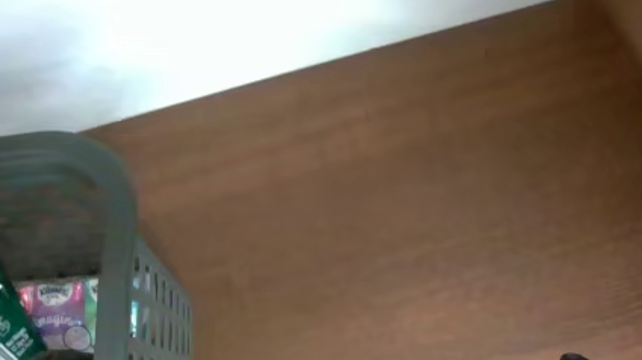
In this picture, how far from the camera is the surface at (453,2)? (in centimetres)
64.1
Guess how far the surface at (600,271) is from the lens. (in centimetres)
53.3
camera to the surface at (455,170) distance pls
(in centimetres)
59.5
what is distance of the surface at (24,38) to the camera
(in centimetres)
50.7
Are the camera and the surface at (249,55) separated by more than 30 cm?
Yes.
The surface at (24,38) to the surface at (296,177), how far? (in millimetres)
329
